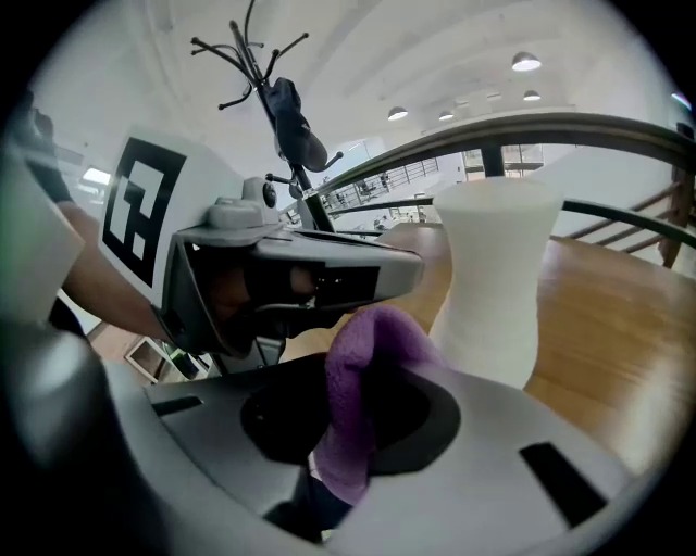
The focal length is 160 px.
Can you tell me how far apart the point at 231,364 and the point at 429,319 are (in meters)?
0.26

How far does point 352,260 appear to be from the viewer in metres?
0.08

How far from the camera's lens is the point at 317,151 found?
445mm

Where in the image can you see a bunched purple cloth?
[347,390]

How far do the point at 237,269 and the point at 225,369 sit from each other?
0.08 m

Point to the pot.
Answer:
(495,283)

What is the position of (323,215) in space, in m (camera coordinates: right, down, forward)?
(-0.091, -0.183, 0.505)

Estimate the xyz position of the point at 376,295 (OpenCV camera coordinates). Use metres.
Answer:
(0.014, 0.013, 0.091)

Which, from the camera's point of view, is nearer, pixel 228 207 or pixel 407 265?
pixel 228 207

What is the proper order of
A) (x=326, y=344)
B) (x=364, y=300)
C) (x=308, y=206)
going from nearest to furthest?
(x=364, y=300) < (x=326, y=344) < (x=308, y=206)

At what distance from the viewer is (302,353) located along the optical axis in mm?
288

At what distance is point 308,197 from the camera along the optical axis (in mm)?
472

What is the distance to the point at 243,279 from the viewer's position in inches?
2.53

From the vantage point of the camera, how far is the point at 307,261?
0.226ft

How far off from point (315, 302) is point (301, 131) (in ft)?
1.59

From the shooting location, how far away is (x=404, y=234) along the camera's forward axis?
55.7 centimetres

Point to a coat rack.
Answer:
[262, 89]

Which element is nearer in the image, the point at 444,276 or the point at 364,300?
the point at 364,300

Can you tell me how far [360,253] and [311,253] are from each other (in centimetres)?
2.4

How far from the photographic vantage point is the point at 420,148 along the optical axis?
0.47 m
